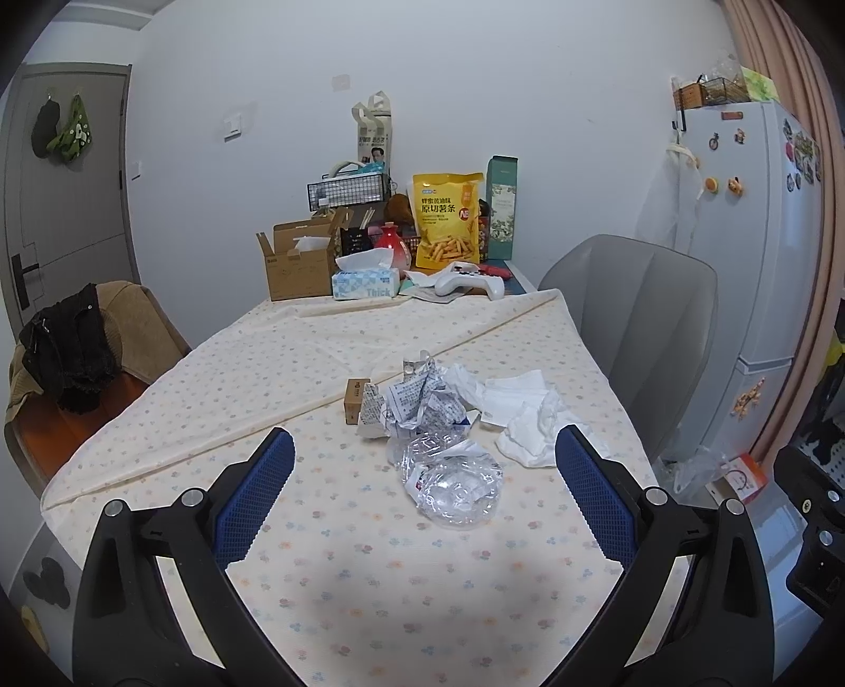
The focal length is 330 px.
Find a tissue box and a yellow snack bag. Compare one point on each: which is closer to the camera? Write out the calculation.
Tissue box: pixel (374, 282), depth ~ 67.9 cm
Yellow snack bag: pixel (444, 198), depth ~ 86.7 cm
Compare the depths: 67.9 < 86.7
Closer to the camera: tissue box
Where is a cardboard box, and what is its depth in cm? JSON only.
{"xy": [353, 384], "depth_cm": 35.8}
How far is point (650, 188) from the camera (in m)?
0.937
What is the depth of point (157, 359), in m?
0.509
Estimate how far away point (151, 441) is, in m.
0.287
